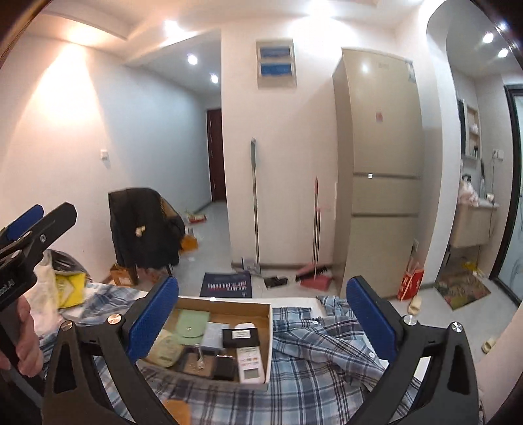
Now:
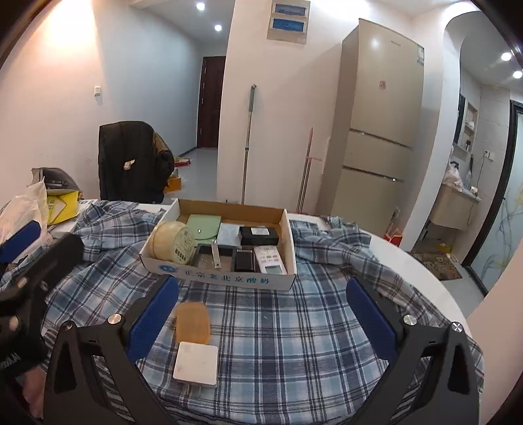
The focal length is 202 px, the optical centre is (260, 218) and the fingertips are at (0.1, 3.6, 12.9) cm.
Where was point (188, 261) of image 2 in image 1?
[174, 362]
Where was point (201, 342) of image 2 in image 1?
out of view
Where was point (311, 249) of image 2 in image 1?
[296, 346]
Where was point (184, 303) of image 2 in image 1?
[170, 399]
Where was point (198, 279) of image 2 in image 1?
[184, 378]
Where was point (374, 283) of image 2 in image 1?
[359, 379]
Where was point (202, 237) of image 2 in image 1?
[190, 336]
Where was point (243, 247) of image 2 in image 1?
[225, 350]
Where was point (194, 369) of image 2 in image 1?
out of view
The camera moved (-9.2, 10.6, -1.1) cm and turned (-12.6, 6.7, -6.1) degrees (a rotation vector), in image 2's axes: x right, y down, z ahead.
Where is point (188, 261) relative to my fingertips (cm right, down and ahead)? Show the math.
Match in image 1: (174, 362)
Lens distortion: too large to triangulate
Estimated depth ≈ 31.4 cm
Right of the camera ≈ -12.0 cm
Down from the camera ≈ 7.1 cm
From the fingertips = (right, down, depth) − fingertips = (-12.0, 7.1, 31.4) − (0.1, 3.6, 12.9) = (-12.1, 3.5, 18.5) cm
Between the fingers? no
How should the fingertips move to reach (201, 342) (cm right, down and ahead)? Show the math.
Match in image 1: out of view, so can't triangulate
Estimated depth ≈ 19.4 cm
Right of the camera ≈ -6.9 cm
Down from the camera ≈ 14.4 cm
From the fingertips = (right, down, depth) − fingertips = (-6.9, 14.4, 19.4) − (0.1, 3.6, 12.9) = (-7.0, 10.8, 6.5) cm
Between the fingers? no
